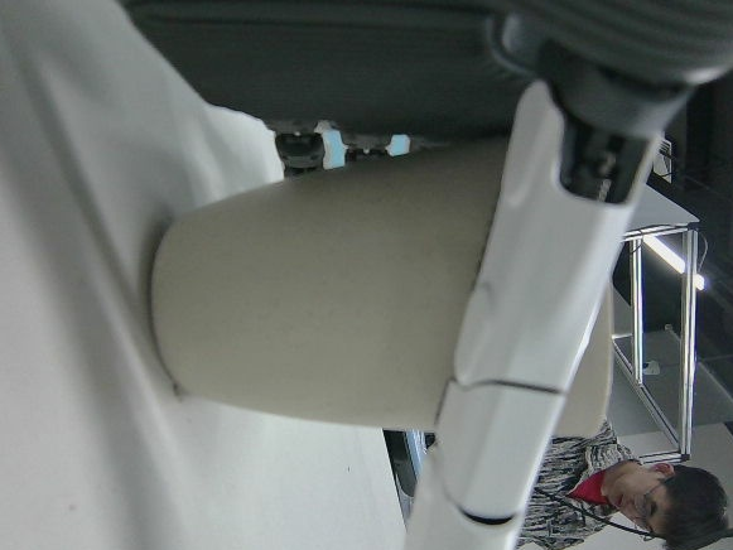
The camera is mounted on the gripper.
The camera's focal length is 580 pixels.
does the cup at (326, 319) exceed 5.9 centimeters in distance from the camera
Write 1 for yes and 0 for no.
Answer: 1
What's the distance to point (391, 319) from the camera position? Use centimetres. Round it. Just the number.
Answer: 11
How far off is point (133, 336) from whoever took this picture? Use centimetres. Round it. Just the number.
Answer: 14
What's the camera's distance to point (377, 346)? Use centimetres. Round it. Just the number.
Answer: 11
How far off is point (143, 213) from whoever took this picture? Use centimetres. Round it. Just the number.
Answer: 16
